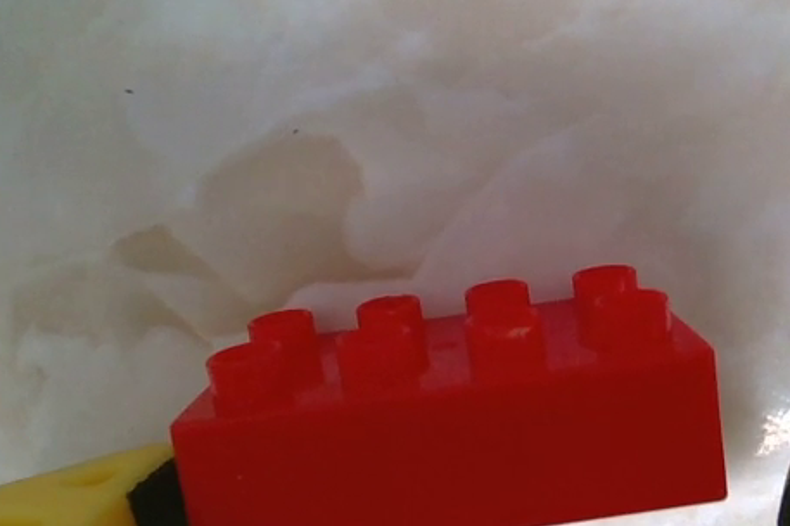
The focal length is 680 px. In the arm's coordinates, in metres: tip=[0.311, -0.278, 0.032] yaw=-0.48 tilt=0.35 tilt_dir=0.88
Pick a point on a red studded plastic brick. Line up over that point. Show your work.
Red studded plastic brick: pixel (450, 438)
Going straight down, the gripper lands at: (494, 482)
Gap right in the picture ≈ -0.006 m
Gap up in the picture ≈ 0.013 m
Picture right, in the arm's axes = (cos(yaw), sin(yaw)) = (cos(-0.48), sin(-0.48)) = (0.887, -0.462)
Picture up, in the arm's axes = (-sin(yaw), cos(yaw)) = (0.462, 0.887)
Move = gap right * picture right + gap up * picture up = -0.006 * (0.887, -0.462) + 0.013 * (0.462, 0.887) = (0.001, 0.014) m
Goal = tip + move = (0.311, -0.278) + (0.001, 0.014) = (0.312, -0.264) m
Length of the move = sqrt(0.001^2 + 0.014^2) = 0.014 m
Already lined up (within 0.02 m)? 0.014 < 0.02, so yes
